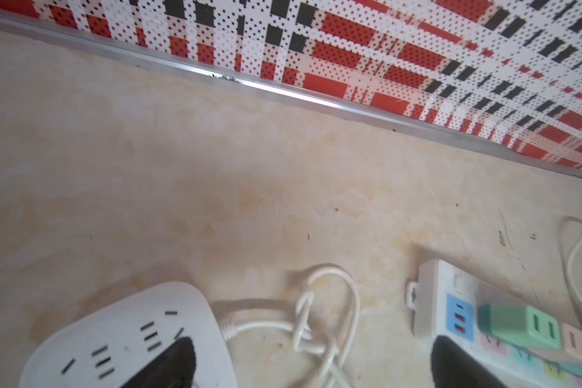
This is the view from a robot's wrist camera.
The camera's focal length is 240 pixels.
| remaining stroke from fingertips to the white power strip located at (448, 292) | 5 in. |
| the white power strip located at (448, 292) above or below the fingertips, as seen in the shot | Above. |
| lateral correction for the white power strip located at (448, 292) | Right. |
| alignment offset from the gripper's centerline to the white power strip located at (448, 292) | Right 5 in / down 4 in. |
